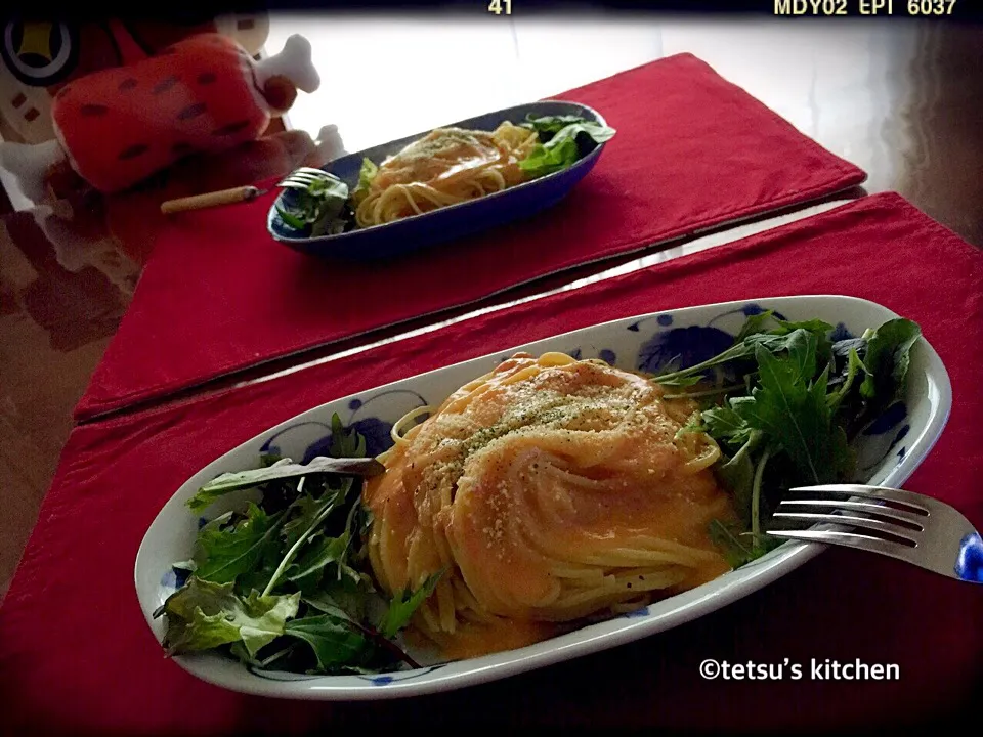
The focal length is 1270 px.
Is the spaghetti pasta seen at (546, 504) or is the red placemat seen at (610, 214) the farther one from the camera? the red placemat
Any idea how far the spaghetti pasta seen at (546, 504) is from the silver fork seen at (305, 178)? around 0.333 metres
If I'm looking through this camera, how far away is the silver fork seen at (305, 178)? around 0.750 metres
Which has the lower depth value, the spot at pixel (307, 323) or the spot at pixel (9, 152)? the spot at pixel (307, 323)
